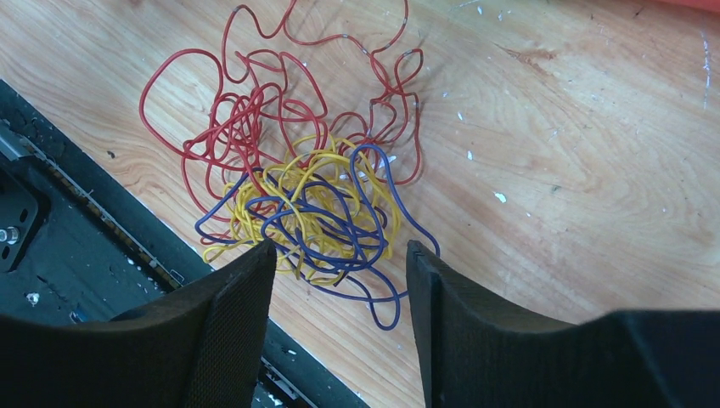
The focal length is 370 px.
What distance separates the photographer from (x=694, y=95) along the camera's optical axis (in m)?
0.160

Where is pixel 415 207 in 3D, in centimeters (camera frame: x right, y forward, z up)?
(3.2, 19.7, -0.3)

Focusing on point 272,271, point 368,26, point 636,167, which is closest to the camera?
point 272,271

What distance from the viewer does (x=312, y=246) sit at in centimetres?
19.0

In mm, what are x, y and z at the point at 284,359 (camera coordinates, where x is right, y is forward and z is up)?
(-46, 235, -101)

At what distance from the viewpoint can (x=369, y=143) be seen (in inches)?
7.60

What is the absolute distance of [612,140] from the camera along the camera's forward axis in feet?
0.557

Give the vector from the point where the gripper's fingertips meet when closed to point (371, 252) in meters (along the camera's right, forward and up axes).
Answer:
(0.014, 0.048, -0.008)

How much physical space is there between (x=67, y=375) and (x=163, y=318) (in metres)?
0.025

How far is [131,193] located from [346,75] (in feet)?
0.568

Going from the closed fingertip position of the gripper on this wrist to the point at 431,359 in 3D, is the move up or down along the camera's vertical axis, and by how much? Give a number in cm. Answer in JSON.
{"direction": "down", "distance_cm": 2.3}

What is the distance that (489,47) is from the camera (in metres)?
0.185

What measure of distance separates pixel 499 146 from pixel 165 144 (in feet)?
0.695

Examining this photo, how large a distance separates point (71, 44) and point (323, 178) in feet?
0.760

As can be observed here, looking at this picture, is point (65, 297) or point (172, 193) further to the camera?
point (65, 297)

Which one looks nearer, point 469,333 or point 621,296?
point 469,333

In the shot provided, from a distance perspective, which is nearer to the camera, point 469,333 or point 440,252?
point 469,333

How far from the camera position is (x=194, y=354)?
0.238 ft

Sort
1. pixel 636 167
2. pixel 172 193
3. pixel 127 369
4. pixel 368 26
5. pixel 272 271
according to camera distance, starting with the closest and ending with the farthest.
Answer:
pixel 127 369 → pixel 272 271 → pixel 636 167 → pixel 368 26 → pixel 172 193

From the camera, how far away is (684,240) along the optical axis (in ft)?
0.532

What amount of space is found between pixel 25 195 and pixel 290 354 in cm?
23.8

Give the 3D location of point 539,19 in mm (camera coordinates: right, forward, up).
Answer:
(90, 178, 89)

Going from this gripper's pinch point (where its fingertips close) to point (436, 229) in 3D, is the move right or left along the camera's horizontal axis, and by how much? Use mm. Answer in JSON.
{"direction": "right", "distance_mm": 49}

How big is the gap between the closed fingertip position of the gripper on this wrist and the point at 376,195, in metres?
0.053

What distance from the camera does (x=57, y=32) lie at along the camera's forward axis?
0.274 m

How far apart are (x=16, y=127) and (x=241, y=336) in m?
0.338

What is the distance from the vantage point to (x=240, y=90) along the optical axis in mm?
228
